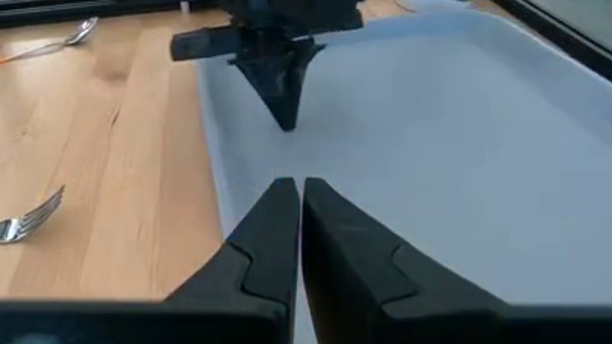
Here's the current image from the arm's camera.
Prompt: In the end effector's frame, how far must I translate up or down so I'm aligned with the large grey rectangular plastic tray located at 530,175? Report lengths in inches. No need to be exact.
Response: down by 5

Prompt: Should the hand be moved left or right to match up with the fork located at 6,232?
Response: left

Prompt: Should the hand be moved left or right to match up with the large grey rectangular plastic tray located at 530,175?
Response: right

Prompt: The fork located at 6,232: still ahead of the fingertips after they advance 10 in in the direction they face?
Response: no

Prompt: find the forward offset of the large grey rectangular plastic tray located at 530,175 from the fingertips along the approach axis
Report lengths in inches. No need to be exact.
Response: 10

